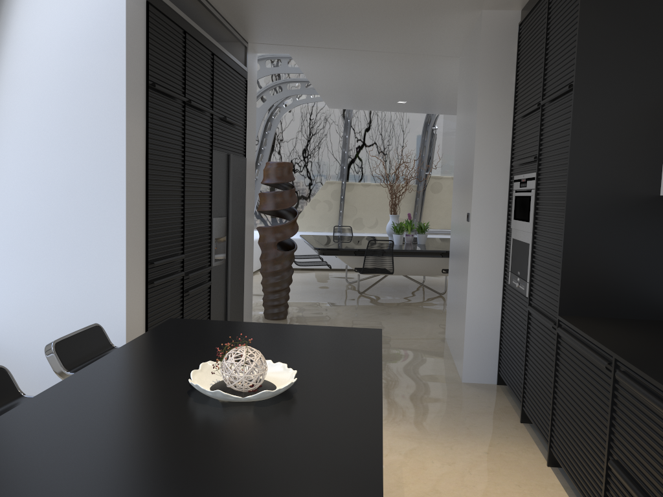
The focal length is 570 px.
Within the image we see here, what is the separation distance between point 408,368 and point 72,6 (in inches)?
143

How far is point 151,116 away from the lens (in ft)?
11.3

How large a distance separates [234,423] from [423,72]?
580cm

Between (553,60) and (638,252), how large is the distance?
123 centimetres

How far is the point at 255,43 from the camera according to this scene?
18.2 feet

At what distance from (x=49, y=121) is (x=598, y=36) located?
298cm

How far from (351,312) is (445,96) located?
332 centimetres

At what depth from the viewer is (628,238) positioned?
3046mm

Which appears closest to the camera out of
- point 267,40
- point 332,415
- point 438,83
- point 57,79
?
point 332,415

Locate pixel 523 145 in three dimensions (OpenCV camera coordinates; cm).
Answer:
(137, -73, 409)

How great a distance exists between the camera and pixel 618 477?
2313 mm

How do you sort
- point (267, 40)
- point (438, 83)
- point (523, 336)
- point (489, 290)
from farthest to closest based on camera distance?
point (438, 83)
point (267, 40)
point (489, 290)
point (523, 336)

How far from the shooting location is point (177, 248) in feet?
13.0

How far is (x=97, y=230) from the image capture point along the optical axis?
3.22m

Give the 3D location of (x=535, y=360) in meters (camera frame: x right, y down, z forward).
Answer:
(1.26, 0.69, 3.55)

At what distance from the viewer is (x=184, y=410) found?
159cm

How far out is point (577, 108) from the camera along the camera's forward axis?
9.87 feet

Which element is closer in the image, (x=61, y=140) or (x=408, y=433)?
(x=61, y=140)

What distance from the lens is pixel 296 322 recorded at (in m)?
6.58

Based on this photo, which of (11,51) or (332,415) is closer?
(332,415)

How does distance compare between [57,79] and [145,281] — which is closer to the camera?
[57,79]

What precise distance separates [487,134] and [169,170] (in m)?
2.39

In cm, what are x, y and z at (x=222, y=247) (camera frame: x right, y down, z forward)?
(-95, -1, 502)
